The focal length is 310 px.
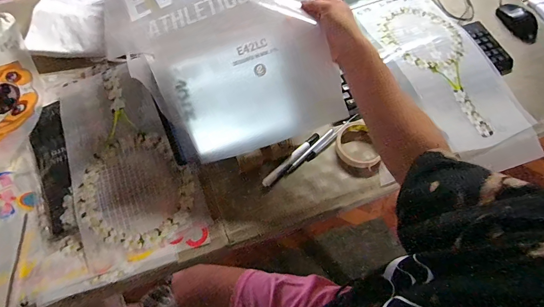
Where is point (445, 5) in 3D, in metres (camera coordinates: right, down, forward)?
(0.449, -0.384, 0.814)

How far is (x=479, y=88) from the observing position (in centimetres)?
66.7

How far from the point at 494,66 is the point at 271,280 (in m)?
0.666

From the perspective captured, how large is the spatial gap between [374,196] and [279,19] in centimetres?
33.6

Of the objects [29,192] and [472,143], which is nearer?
[29,192]

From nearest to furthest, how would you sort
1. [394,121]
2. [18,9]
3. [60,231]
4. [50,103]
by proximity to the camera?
[394,121]
[60,231]
[50,103]
[18,9]

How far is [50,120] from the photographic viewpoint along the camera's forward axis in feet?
1.912

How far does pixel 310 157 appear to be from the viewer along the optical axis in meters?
0.585

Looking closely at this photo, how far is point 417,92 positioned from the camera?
2.121 ft

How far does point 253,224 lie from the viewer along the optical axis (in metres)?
0.522

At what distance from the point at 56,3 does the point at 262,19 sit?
0.565 metres

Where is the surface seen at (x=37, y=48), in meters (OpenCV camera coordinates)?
(-0.483, -0.215, 0.647)

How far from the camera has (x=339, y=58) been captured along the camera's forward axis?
0.466 metres

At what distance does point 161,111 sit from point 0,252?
0.324 m

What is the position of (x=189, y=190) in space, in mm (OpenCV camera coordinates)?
(-139, 61, 526)

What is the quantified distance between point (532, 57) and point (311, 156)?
2.016 ft

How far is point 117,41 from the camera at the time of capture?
51.2 centimetres

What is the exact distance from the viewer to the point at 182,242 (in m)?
0.492

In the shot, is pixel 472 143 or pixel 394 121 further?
pixel 472 143

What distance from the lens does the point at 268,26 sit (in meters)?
0.486

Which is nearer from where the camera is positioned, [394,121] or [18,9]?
[394,121]

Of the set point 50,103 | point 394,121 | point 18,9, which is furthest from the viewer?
point 18,9

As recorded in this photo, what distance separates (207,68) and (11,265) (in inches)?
16.35
